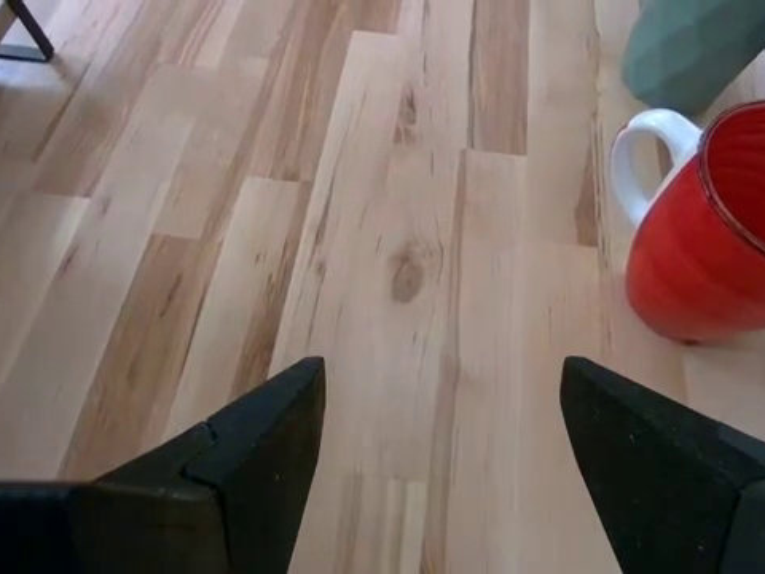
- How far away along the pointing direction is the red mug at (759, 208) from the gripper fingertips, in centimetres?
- around 16.1 centimetres
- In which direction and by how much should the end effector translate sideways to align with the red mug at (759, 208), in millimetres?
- right by 169 millimetres
